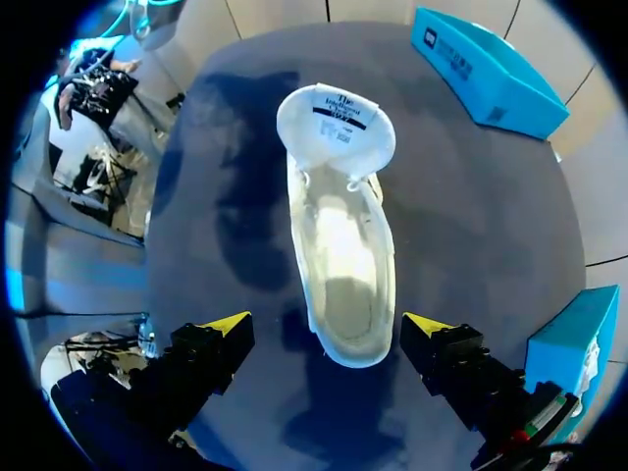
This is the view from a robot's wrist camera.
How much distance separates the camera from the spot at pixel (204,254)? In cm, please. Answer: 26 cm
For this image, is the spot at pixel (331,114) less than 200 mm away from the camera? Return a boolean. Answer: True
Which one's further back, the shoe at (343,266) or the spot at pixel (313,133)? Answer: The shoe at (343,266)
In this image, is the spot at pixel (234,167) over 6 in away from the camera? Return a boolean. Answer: True
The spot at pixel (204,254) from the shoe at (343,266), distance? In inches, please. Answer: 8 in
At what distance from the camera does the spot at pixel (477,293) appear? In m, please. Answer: 0.22 m
